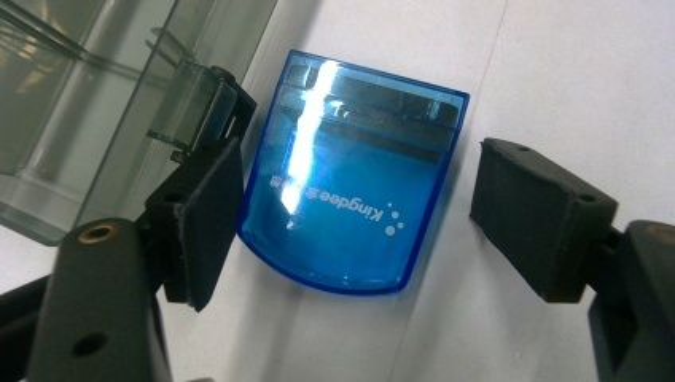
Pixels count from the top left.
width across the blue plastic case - 4.8 centimetres
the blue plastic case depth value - 9.0 centimetres
